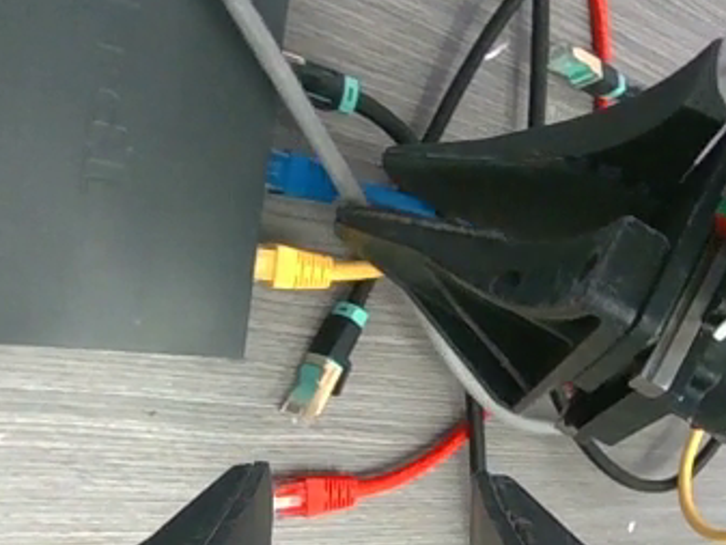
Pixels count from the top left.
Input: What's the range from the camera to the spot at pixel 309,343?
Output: About 31.9 centimeters.
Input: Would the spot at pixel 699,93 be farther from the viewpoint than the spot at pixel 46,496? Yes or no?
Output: No.
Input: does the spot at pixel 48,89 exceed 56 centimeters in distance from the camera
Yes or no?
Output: No.
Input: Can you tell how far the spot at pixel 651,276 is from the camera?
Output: About 19.7 centimeters.
